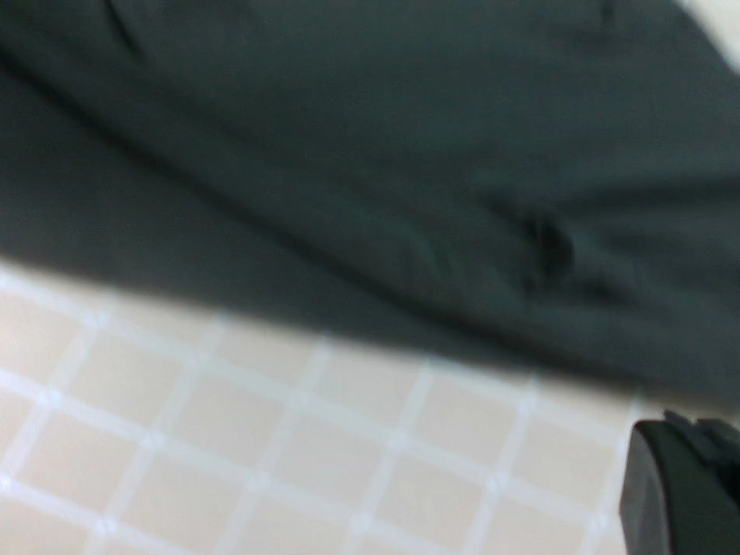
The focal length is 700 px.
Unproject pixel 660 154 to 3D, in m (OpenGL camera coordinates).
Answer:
(0.150, 0.064, -0.353)

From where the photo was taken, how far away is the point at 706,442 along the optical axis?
9.7cm

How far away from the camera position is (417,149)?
1.153 ft

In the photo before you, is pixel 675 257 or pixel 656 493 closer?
pixel 656 493

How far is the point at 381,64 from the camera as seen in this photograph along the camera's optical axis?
0.37m

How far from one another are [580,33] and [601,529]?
0.840ft

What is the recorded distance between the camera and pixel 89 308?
0.33 m

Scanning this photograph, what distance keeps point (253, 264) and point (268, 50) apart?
0.379 feet

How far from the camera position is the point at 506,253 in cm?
33.7

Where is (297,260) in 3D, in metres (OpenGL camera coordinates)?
(-0.034, 0.008, -0.333)

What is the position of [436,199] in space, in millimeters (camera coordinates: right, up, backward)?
(33, 39, -344)

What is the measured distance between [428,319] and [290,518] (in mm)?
107

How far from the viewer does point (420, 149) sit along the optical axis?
351 millimetres

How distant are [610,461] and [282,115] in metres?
0.23

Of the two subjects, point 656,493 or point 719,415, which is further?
point 719,415

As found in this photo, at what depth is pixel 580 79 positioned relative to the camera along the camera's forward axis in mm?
366

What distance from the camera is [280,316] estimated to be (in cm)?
32.5

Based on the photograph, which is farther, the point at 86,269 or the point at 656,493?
the point at 86,269

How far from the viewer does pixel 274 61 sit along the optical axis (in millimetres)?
364

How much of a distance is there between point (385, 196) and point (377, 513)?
0.15m

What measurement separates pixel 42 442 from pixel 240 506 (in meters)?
0.09
